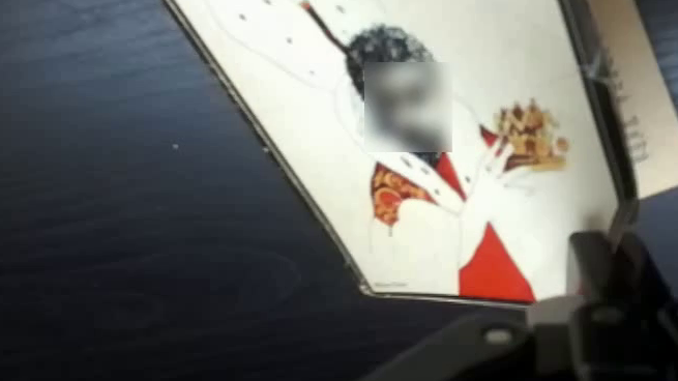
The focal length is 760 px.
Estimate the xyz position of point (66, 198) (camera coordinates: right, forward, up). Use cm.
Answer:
(-8.6, 26.3, -0.3)

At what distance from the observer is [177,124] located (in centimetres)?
24.0

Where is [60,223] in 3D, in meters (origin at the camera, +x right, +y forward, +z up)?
(-0.090, 0.269, -0.011)

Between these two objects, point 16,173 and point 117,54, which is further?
point 16,173

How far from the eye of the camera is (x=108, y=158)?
25.1 cm

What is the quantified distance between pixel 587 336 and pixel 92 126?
177 mm

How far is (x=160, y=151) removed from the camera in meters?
0.25

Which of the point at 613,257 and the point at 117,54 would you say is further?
the point at 117,54

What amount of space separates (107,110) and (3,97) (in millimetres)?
31

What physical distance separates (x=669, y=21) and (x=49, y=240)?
8.25 inches

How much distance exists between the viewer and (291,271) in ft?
0.86

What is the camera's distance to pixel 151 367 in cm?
30.0

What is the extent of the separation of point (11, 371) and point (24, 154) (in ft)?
0.34

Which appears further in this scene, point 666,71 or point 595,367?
point 666,71

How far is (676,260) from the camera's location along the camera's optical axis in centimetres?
22.8

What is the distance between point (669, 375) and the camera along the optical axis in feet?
0.36

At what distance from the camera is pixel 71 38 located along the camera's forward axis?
9.09 inches
